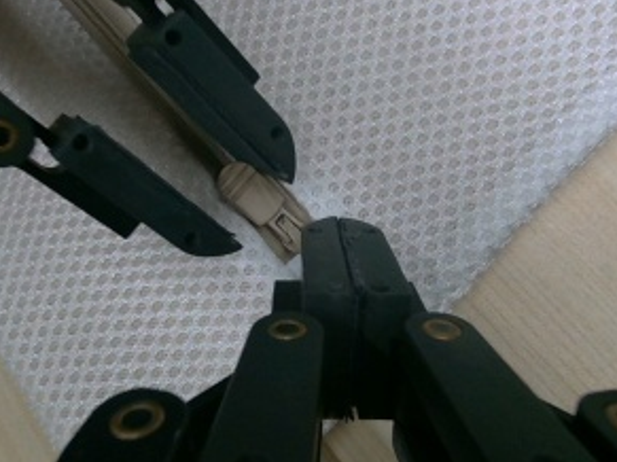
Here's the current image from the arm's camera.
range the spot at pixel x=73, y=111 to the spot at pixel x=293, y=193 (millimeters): 67
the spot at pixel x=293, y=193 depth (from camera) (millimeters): 115
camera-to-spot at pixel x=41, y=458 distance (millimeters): 116
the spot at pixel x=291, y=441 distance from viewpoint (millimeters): 49
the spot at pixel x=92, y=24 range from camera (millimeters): 128
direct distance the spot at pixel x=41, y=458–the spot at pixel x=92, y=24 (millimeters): 118
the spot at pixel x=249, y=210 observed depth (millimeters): 110
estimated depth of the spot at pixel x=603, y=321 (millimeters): 107
